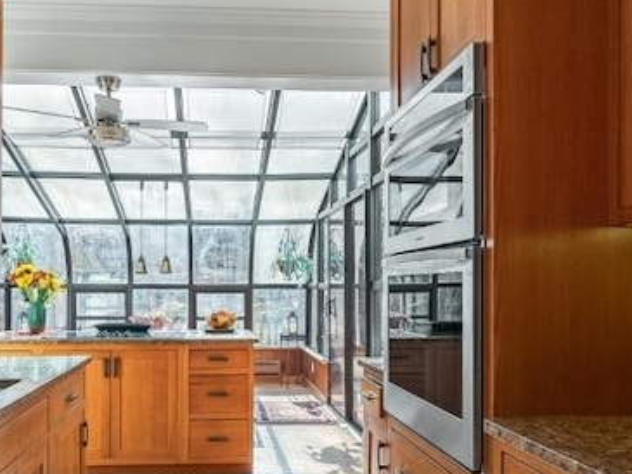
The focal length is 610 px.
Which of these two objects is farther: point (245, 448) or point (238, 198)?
point (238, 198)

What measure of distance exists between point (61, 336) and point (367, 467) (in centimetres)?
227

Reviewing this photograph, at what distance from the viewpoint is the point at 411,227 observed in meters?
2.14

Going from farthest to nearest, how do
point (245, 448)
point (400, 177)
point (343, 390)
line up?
point (343, 390) > point (245, 448) > point (400, 177)

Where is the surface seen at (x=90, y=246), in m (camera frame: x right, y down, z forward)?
(-2.88, 0.12, 7.46)

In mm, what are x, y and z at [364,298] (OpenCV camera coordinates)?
(394, 530, 5217)

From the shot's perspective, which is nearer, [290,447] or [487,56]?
[487,56]

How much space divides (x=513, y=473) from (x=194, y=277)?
6562 mm

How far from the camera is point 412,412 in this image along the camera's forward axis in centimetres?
203

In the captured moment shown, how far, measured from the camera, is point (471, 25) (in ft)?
5.97

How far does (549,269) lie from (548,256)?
32 millimetres

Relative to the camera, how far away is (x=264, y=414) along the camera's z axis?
19.1 ft

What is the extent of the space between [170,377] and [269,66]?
2.03 m

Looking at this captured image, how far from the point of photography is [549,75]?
1.71 m

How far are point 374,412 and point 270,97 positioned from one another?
12.5 feet

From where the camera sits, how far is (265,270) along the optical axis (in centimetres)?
791

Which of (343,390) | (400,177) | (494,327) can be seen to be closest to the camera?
(494,327)

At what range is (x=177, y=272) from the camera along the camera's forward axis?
767 cm

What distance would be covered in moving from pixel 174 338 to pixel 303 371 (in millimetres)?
4065

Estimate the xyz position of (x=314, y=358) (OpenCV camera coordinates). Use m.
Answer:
(-0.04, 1.47, 7.22)

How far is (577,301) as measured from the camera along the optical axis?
168 cm

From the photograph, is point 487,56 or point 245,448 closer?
point 487,56

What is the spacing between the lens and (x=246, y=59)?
11.8 ft
